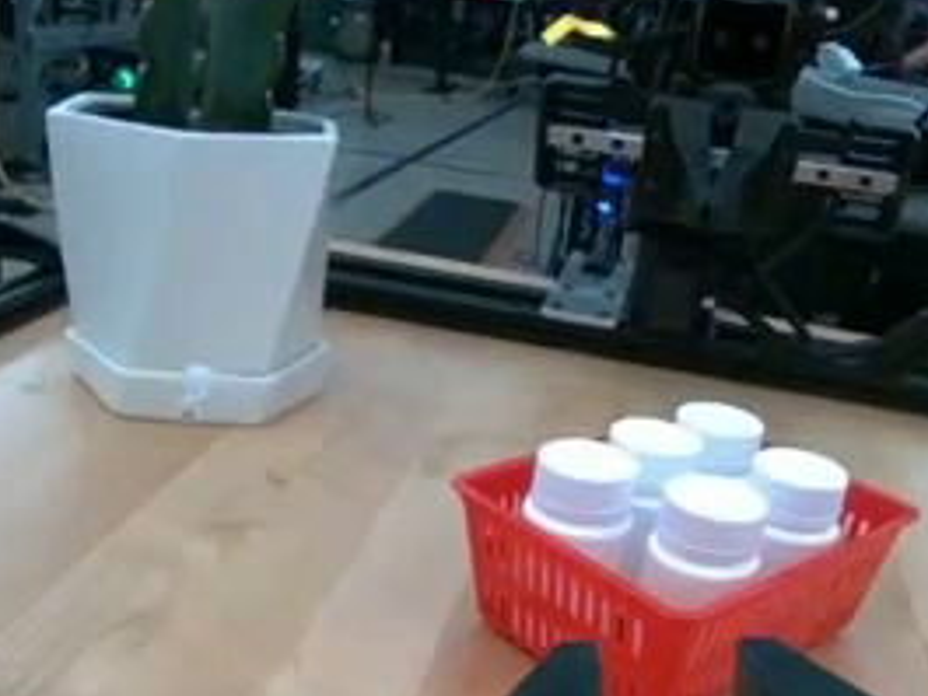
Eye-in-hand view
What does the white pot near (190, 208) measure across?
123 mm
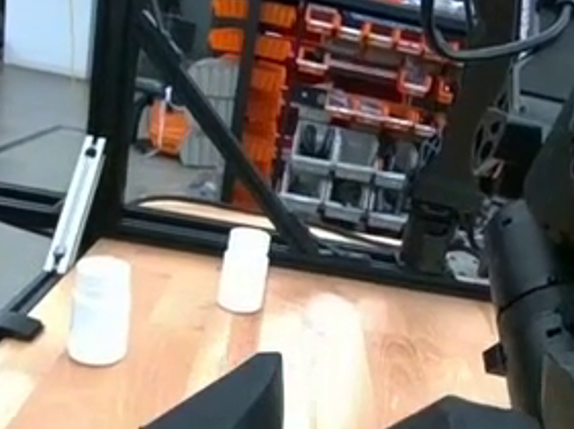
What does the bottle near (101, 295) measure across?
38 mm
